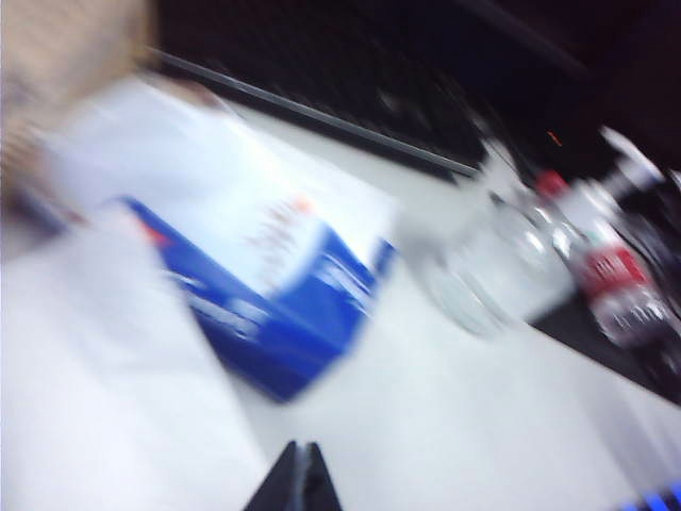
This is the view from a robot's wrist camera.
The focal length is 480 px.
[request] please estimate depth for the dispenser at column 282, row 302
Round it.
[reply] About 8 in.
[request] Check whether pixel column 209, row 351 lies at a greater depth than the tissue at column 106, row 394. (Y/N)
[reply] Y.
[request] closer one? pixel column 493, row 351 / pixel column 308, row 184
[reply] Pixel column 308, row 184.
[request] distance from camera to pixel column 63, row 241? Round it.
[reply] About 8 in.
[request] Using depth, how far is the tissue at column 106, row 394 from the dispenser at column 282, row 302? Round it.
[reply] About 3 in.
[request] Q: distance between pixel column 209, row 351 and pixel column 308, row 184? Round it.
[reply] About 4 in.
[request] Estimate how far from the lens pixel column 366, row 435 is. Round it.
[reply] About 10 in.
[request] How far away does pixel column 43, row 349 sit from the point where this was shot? Round it.
[reply] About 7 in.
